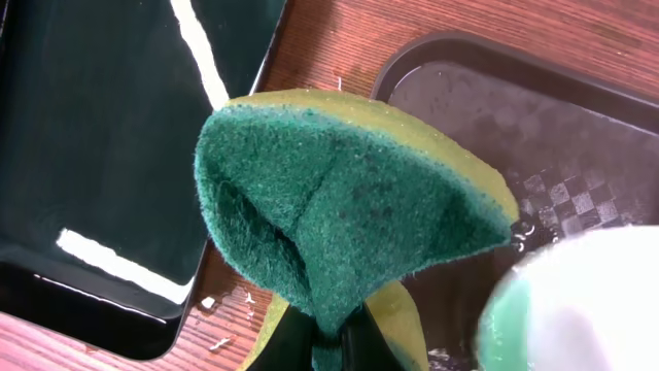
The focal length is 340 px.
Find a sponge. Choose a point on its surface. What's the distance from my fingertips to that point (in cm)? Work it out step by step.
Where the fingertips would meet: pixel (326, 304), depth ≈ 9.5 cm
Sponge: pixel (348, 199), depth ≈ 6.3 cm
Forward = object depth − fingertip depth = 6.3 − 9.5 = -3.2 cm
Right of the fingertips ≈ 0.4 cm
Down from the fingertips ≈ -3.1 cm
Distance = √(forward² + right² + down²) = √((-3.2)² + 0.4² + (-3.1)²) = 4.5 cm
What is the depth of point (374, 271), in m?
0.068
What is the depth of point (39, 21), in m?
0.220
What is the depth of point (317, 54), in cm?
21.9
